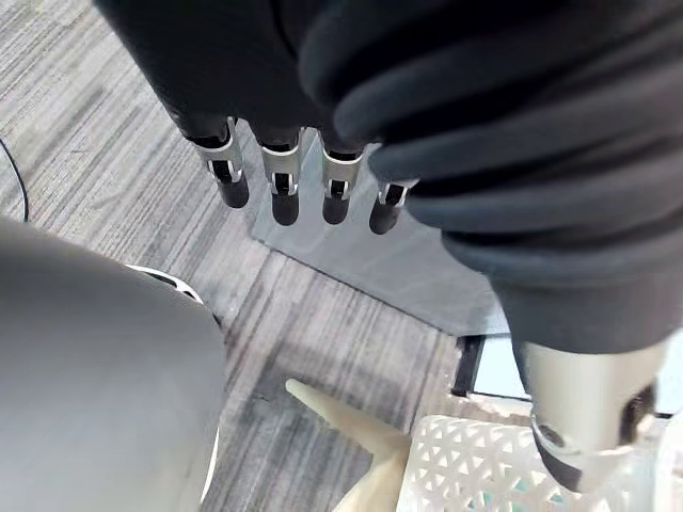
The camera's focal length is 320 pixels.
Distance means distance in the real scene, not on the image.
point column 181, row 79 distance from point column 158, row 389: 3.5 inches.
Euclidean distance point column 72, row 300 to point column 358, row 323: 23.0 inches.
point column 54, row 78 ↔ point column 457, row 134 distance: 31.8 inches.
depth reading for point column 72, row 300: 3.3 inches.
